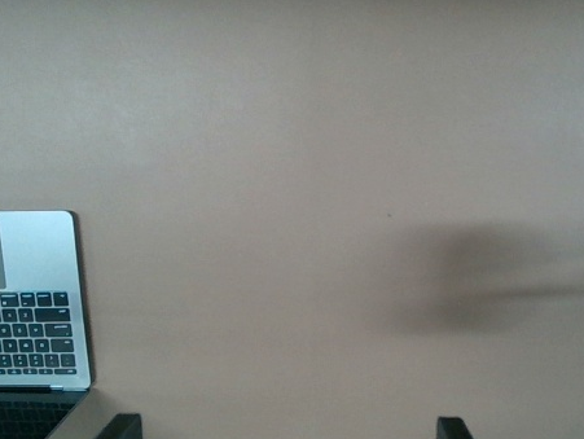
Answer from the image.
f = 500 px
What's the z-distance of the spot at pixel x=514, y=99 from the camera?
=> ~52.0 centimeters
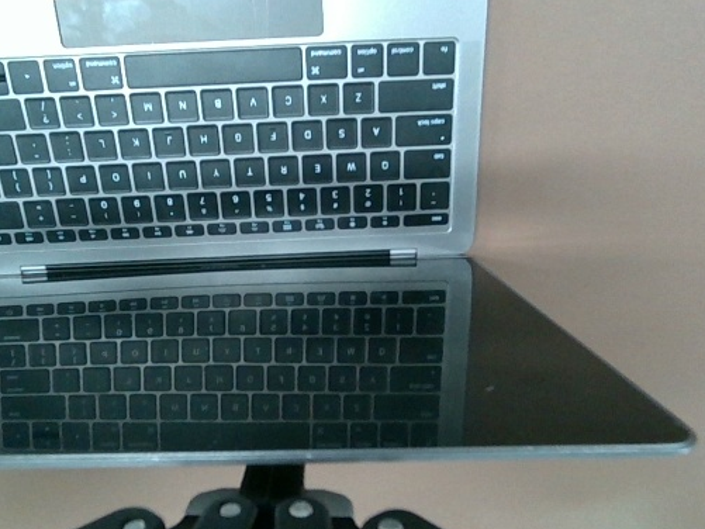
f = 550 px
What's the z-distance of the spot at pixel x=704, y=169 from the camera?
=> ~33.2 centimeters
